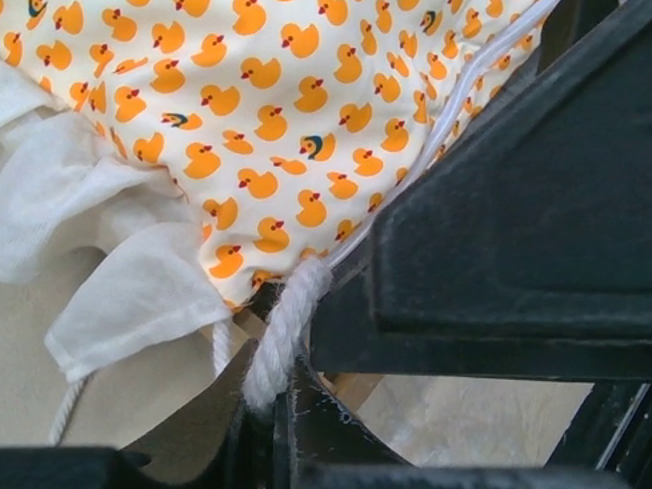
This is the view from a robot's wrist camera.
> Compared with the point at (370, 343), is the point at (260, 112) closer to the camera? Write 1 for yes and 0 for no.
0
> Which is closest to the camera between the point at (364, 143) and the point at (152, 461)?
the point at (152, 461)
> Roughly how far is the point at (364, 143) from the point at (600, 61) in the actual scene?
210 mm
